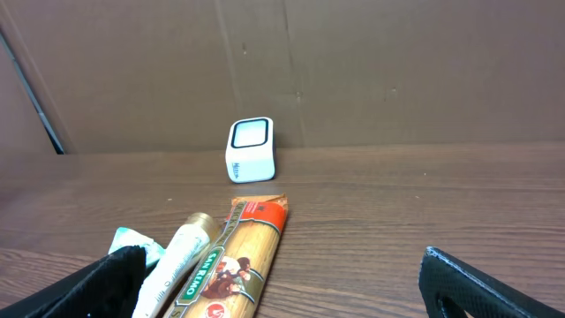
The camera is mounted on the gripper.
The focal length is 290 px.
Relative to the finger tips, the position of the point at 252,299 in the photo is lower.
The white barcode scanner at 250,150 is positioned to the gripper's left.
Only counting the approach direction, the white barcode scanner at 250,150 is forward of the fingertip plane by 16 inches.
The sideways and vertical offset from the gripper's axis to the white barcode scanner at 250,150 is 2 inches left and 5 inches down.
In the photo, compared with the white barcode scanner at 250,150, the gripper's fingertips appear lower.
